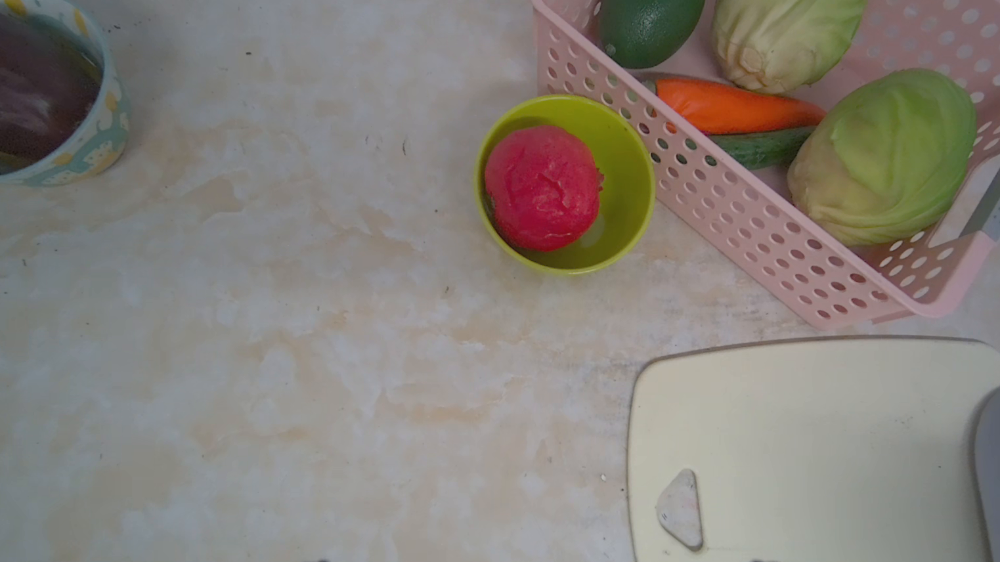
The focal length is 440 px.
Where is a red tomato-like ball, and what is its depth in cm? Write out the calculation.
Pixel: (543, 181)
Endpoints: (492, 201), (599, 172)
Apparent size = sqrt((599 - 492)^2 + (201 - 172)^2) = 111 px
True size ≈ 6.4 cm
Distance = focal length * true size / apparent size = 440 * 6.4 / 111 = 25.4 cm
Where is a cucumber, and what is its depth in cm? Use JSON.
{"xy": [767, 148], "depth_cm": 30.8}
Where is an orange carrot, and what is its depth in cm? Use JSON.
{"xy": [718, 108], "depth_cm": 30.2}
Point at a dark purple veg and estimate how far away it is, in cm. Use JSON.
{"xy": [9, 85], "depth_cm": 24.5}
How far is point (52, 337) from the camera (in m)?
0.280
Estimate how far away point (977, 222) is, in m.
0.253
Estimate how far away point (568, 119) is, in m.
0.283
